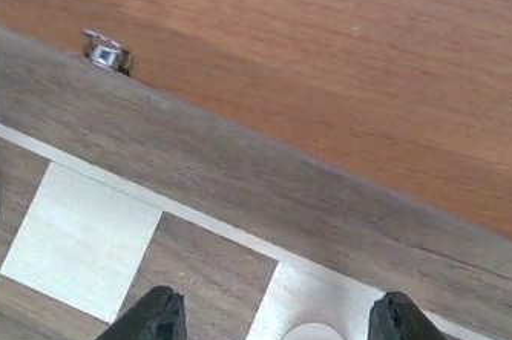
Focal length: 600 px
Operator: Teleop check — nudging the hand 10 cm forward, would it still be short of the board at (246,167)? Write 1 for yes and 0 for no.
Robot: 0
